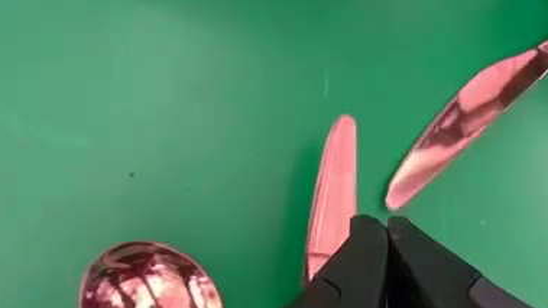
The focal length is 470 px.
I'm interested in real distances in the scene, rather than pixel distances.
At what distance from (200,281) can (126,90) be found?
2.65 inches

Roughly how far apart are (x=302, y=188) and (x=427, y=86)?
2.79 inches

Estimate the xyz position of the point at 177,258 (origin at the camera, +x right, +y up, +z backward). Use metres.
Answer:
(-0.025, -0.028, -0.130)

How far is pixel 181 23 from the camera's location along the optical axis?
6.67 inches

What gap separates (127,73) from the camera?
0.528 feet

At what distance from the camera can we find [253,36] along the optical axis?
0.574ft

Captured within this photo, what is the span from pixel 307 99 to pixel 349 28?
3.7 centimetres

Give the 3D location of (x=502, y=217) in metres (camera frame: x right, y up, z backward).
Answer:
(0.096, -0.027, -0.185)

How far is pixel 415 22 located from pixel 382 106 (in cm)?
4.3

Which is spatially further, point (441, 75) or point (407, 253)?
point (441, 75)

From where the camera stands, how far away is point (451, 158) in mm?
185

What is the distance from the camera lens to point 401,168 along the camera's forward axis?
0.18 meters

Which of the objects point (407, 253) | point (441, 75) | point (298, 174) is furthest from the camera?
point (441, 75)

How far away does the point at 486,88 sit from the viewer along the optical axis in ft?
0.65

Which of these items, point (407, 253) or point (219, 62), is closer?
point (407, 253)

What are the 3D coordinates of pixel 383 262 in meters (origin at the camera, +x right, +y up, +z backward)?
(0.019, -0.018, -0.078)

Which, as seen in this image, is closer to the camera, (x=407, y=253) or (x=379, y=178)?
(x=407, y=253)

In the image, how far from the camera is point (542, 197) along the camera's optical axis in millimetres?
192

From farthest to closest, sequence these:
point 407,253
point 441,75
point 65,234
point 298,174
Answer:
point 441,75
point 298,174
point 65,234
point 407,253

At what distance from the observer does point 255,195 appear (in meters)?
0.16

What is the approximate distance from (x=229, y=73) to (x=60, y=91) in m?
0.05

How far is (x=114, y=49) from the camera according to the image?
162 millimetres

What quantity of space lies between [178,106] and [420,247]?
104 millimetres
